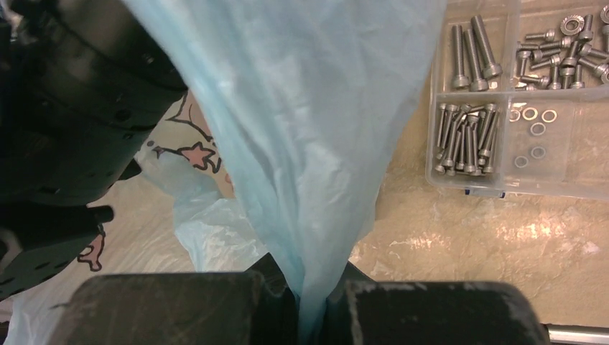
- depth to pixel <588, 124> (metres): 0.22
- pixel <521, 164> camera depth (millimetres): 233
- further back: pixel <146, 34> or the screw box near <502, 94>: screw box near <502, 94>
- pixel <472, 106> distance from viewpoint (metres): 0.24
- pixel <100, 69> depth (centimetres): 11
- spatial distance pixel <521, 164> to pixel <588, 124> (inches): 2
